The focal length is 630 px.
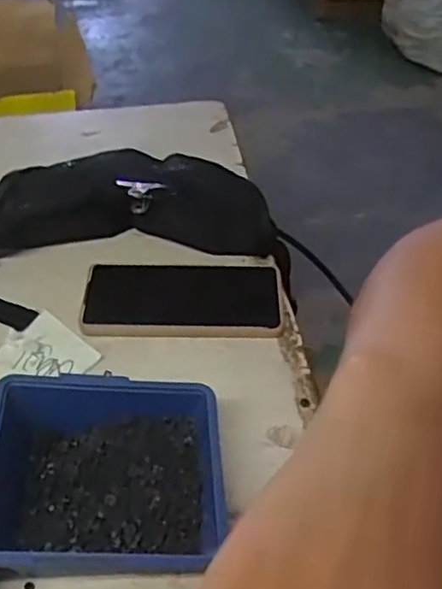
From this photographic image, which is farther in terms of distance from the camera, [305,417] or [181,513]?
[305,417]

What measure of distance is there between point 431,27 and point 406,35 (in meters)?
0.149

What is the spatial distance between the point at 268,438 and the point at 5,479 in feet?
0.580

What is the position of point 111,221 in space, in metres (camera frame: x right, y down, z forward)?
(-0.098, -0.064, 0.560)

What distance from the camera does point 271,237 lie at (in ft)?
1.910

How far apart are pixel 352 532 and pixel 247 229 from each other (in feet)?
1.326

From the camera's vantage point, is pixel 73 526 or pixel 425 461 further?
pixel 73 526

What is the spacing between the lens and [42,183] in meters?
0.547

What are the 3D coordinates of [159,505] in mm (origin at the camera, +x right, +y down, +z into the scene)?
(-37, 127, 379)

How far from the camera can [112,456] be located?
0.403m

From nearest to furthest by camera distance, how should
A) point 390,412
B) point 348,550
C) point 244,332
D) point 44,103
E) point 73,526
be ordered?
1. point 348,550
2. point 390,412
3. point 73,526
4. point 244,332
5. point 44,103

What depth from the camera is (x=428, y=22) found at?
2293 mm

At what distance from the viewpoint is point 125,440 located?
40.8 cm

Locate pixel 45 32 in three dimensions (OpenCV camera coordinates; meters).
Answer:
(-0.241, -0.359, 0.861)

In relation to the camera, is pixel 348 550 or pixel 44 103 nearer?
pixel 348 550

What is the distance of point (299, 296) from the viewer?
1.355m

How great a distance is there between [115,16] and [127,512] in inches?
81.20

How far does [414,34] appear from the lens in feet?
7.486

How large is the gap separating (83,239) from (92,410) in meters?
0.206

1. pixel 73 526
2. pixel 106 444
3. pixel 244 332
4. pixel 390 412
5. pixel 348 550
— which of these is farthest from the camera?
pixel 244 332

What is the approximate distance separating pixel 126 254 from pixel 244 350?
0.481 feet

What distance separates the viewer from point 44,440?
40.3cm

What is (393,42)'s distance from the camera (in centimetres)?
225.3
